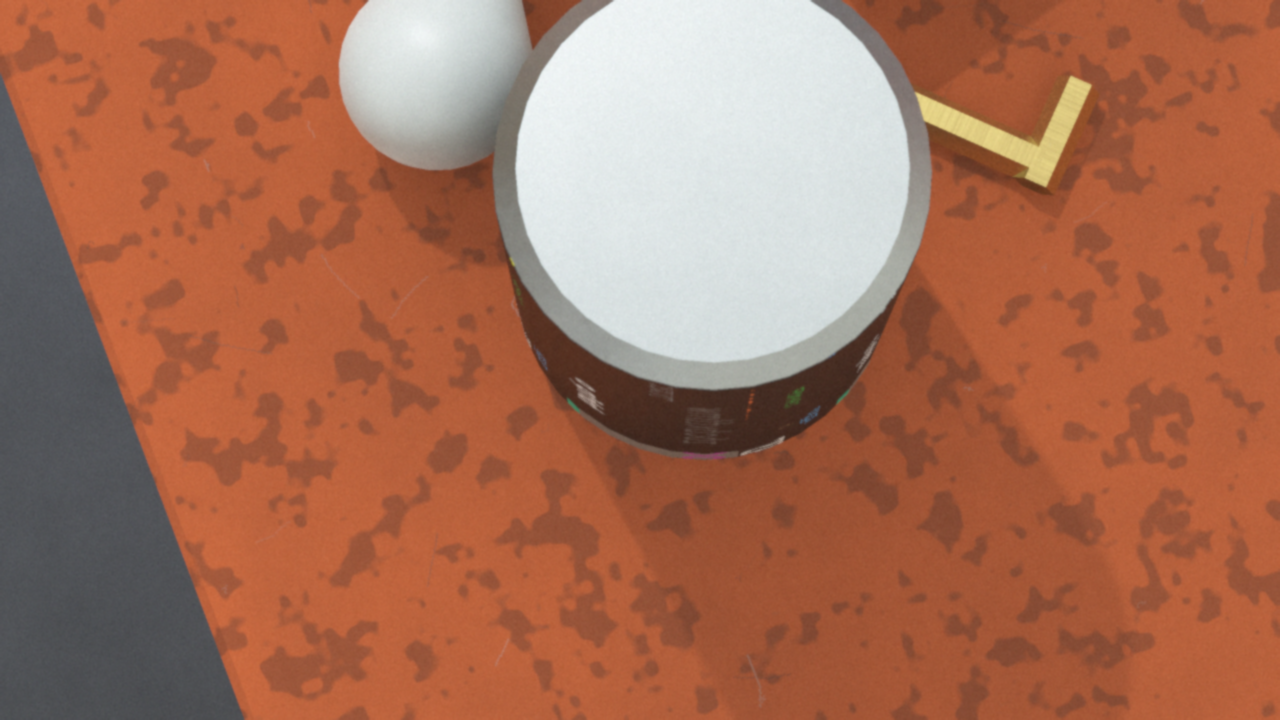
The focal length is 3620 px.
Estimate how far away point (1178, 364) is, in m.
0.712
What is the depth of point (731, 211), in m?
0.604
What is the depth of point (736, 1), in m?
0.609
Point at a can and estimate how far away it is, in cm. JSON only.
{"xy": [709, 213], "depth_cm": 60.4}
